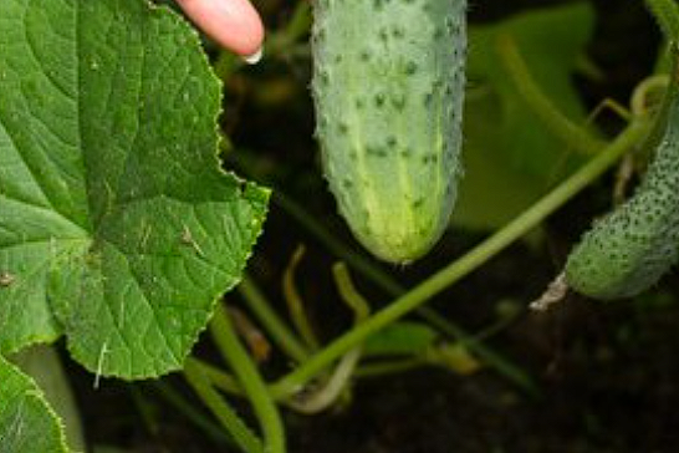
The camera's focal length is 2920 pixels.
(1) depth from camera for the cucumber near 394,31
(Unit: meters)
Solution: The depth is 0.684 meters.
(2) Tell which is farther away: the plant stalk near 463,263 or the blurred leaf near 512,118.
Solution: The blurred leaf, it's more distant.
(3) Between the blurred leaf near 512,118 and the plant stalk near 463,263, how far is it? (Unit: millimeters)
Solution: I get 158 millimeters.
